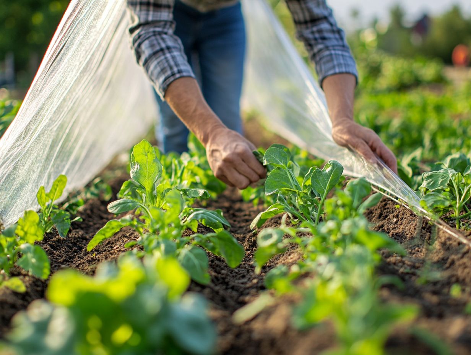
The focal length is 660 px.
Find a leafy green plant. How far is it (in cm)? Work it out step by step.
Location: (169, 217)
Edges: (125, 181), (234, 266)
Span in the image = sqrt((234 - 125)**2 + (266 - 181)**2) = 138 px
Real span ~ 27.8 cm
Distance from the camera = focal length * real span / span in the image = 660 * 27.8 / 138 = 133.0 cm
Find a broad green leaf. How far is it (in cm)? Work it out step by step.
Location: (145, 166)
Edges: (142, 140), (150, 194)
Span in the image = sqrt((150 - 142)**2 + (194 - 140)**2) = 55 px
Real span ~ 11.6 cm
Distance from the camera = focal length * real span / span in the image = 660 * 11.6 / 55 = 139.2 cm
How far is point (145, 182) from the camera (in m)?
1.44
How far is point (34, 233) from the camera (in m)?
1.31
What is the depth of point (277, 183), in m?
1.45
